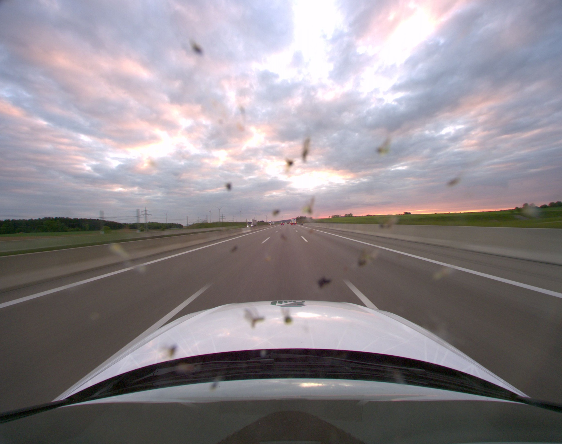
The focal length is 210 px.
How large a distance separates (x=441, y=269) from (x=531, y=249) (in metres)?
4.52

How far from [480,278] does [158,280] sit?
8634mm

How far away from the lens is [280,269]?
22.8ft

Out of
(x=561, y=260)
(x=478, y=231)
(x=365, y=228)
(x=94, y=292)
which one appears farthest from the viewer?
(x=365, y=228)

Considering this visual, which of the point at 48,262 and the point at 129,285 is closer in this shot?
the point at 129,285

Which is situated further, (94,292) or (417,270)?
(417,270)

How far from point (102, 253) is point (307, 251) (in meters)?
8.73

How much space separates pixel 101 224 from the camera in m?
71.0

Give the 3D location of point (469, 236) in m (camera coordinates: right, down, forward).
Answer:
(9.16, 0.78, 10.41)

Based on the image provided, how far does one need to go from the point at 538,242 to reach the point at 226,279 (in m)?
10.9

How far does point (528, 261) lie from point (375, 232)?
46.3 feet

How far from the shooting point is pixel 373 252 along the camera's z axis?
1006cm

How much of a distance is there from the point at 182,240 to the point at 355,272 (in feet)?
38.2

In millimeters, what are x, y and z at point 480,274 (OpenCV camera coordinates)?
(5403, 1473, 5810)

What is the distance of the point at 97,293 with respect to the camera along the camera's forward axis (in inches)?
189

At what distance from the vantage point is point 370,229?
23.2m

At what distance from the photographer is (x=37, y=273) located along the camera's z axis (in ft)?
19.0

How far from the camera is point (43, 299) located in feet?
14.8

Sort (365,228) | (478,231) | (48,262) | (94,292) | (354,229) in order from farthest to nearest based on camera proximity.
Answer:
1. (354,229)
2. (365,228)
3. (478,231)
4. (48,262)
5. (94,292)

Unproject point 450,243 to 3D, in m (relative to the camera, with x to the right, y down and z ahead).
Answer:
(9.09, 1.21, 11.52)

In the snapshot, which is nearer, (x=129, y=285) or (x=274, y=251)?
(x=129, y=285)

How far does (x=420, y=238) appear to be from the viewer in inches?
559

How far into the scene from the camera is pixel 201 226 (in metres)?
75.1
